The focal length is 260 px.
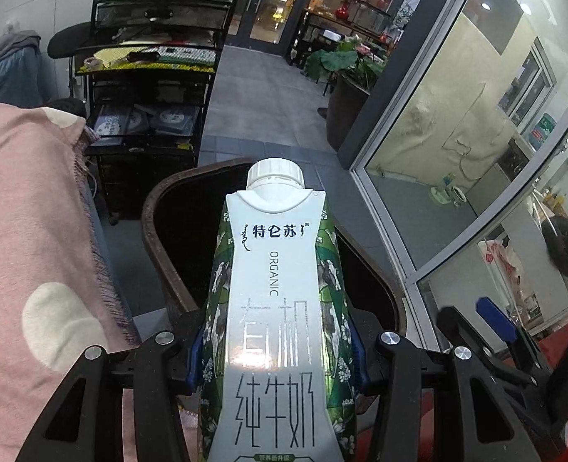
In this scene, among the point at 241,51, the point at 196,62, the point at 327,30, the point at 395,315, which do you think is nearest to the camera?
the point at 395,315

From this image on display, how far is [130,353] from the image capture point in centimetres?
7.1

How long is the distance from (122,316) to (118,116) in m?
0.615

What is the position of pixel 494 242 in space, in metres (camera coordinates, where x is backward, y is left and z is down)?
(-0.872, -0.959, 0.058)

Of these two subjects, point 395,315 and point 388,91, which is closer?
point 395,315

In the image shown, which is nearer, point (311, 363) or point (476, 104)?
point (311, 363)

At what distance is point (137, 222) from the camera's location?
3.011 ft

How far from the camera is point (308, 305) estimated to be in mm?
82

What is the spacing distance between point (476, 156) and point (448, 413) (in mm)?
2377

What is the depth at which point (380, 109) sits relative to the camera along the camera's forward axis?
4.112 feet

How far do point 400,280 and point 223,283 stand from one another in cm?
126.5

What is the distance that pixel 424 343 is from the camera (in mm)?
975

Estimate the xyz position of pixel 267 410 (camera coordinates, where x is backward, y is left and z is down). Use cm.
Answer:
(-6.0, 0.5, 5.2)

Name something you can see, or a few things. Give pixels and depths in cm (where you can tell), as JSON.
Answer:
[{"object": "black wire cart", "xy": [154, 83]}, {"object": "milk carton", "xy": [274, 320], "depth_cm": 7.8}, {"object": "brown trash bin", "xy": [162, 254], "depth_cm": 20.7}]

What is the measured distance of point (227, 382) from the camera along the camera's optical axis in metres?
0.066

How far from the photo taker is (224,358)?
7.2 cm

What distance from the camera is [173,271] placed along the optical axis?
0.202m

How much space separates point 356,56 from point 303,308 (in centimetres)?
197.8
